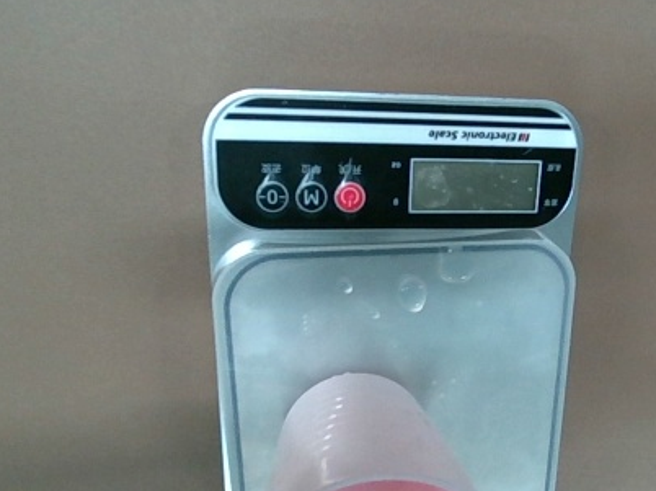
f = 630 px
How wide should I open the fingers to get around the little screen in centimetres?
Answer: 2.1cm
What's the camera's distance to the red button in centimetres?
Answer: 24.5cm
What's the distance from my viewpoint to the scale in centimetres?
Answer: 25.1cm
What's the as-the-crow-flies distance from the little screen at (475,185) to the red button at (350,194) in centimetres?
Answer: 5.1cm
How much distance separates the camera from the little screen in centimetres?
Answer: 25.6cm
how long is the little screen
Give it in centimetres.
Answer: 5.5cm
